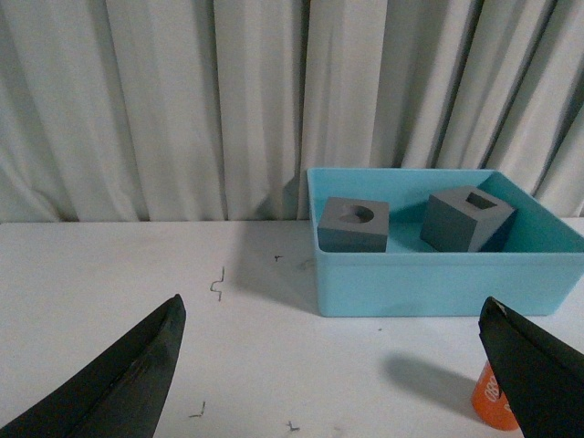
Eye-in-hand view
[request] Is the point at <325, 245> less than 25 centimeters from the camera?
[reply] no
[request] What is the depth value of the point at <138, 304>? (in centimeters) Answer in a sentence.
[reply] The distance from the camera to the point at <138, 304> is 46.4 centimeters.
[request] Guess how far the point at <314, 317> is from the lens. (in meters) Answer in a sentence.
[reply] In this image, the depth of the point at <314, 317> is roughly 0.448 meters.
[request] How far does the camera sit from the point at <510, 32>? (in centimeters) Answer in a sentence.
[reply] The point at <510, 32> has a depth from the camera of 48.3 centimeters.
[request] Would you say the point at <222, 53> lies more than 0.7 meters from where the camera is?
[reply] no
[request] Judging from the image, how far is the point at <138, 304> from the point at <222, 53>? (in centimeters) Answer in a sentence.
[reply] The distance separating the point at <138, 304> and the point at <222, 53> is roughly 34.2 centimeters.
